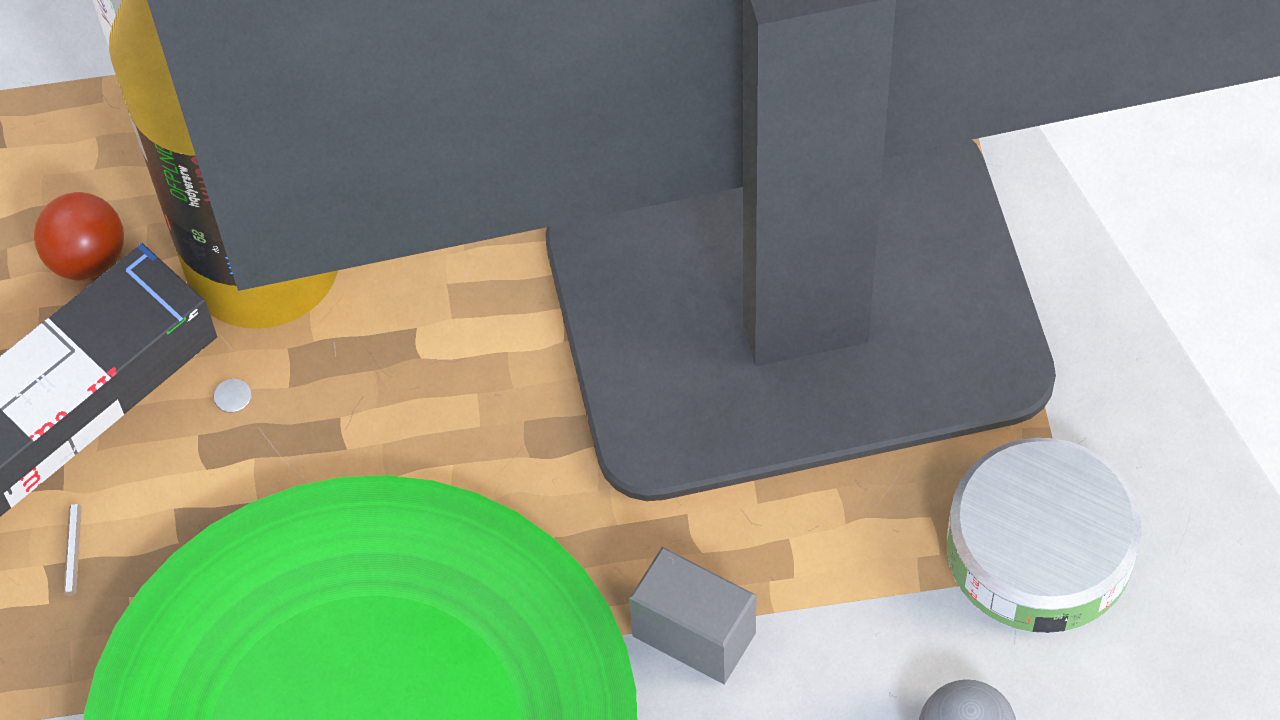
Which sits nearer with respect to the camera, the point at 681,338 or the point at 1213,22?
the point at 1213,22

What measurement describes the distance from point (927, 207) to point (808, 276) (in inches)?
4.95

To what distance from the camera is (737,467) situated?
1266mm

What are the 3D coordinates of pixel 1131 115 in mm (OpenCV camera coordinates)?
(400, -199, 2231)

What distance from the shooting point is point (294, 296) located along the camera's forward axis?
1.31 meters

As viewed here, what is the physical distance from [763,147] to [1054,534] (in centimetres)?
22.9

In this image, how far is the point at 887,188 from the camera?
4.392 feet

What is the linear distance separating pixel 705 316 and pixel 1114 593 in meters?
0.24

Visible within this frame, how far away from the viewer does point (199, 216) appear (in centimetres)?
123.8

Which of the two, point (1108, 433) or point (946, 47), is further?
point (1108, 433)

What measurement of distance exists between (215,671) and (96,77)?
0.34m

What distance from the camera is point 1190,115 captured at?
222.9 cm

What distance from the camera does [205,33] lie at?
103.0 centimetres

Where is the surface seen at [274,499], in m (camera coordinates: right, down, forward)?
(-0.167, 0.064, 1.251)

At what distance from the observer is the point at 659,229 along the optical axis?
1331 millimetres

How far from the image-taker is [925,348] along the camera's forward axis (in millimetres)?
1294

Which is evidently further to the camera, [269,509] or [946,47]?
[269,509]

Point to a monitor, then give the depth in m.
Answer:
(679, 117), 1.147 m
